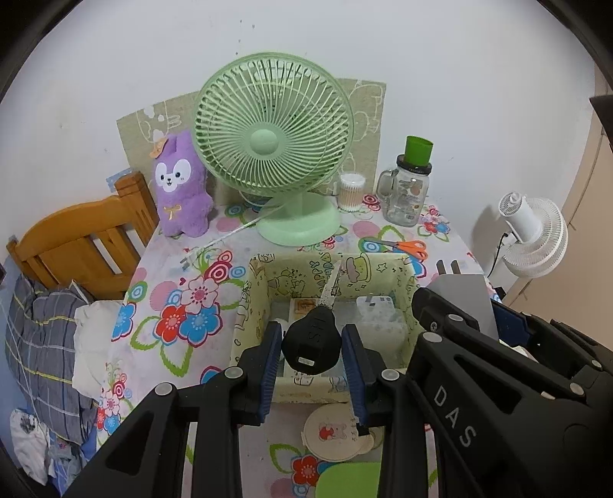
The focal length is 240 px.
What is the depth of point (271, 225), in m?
0.452
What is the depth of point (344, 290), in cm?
31.6
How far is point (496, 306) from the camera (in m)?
0.107
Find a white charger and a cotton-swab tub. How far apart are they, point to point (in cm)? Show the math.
White charger: pixel (377, 306), depth ~ 26.7 cm
Cotton-swab tub: pixel (350, 191), depth ~ 47.4 cm
Gap in the image plane ~ 20.6 cm
Depth gap = 47.4 - 26.7 = 20.7 cm
Total distance = sqrt(gap in the image plane**2 + depth gap**2) = sqrt(20.6**2 + 20.7**2) = 29.2 cm
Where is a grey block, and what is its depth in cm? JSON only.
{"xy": [458, 291], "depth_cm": 11.3}
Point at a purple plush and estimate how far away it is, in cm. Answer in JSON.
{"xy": [182, 187], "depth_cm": 39.3}
